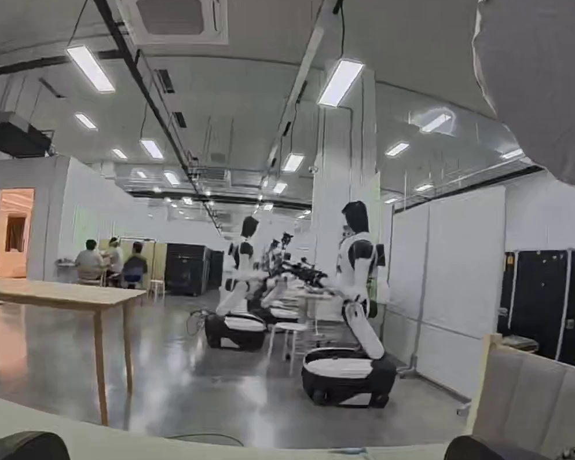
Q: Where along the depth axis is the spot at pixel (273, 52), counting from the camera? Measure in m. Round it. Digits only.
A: 5.8
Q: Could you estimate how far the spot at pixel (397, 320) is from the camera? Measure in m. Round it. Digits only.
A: 3.5
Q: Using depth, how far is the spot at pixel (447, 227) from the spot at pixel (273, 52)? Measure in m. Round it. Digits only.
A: 4.8
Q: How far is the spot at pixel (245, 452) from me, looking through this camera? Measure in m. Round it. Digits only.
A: 0.8
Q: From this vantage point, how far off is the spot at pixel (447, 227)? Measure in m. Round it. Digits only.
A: 2.9
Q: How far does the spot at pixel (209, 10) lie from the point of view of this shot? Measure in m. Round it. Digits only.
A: 2.6
